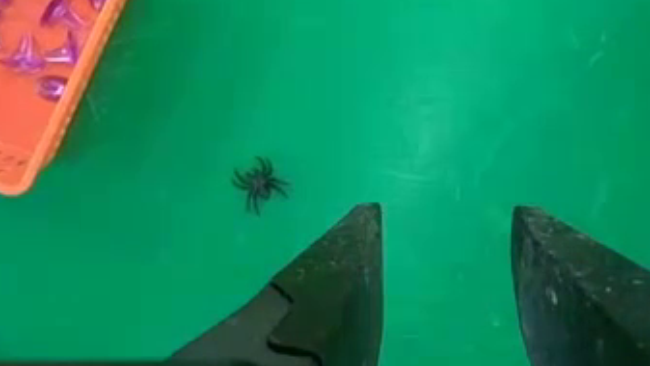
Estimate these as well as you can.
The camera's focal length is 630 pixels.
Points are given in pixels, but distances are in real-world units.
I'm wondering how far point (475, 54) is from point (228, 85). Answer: 15.5 centimeters.
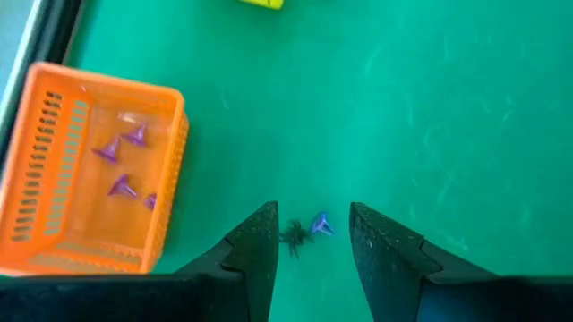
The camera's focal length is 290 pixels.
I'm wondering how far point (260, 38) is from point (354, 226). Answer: 22.3 centimeters.
